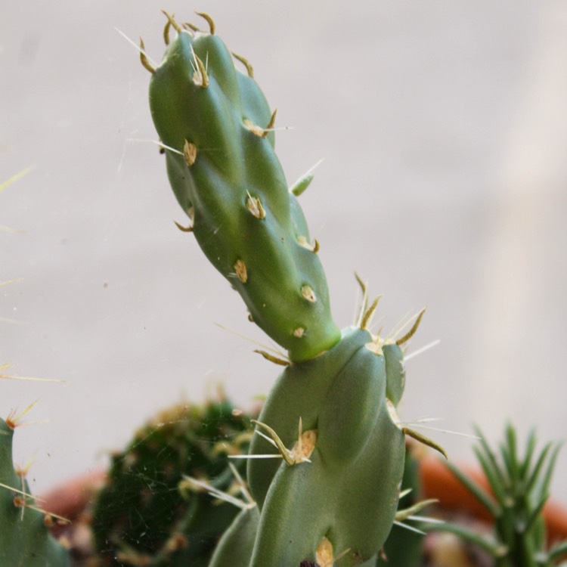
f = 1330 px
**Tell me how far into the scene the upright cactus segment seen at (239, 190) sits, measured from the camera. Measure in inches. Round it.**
9 inches

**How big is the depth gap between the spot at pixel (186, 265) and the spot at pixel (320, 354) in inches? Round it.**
2 inches

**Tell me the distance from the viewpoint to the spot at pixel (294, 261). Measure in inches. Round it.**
9 inches

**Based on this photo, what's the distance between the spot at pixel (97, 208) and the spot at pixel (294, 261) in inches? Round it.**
2 inches

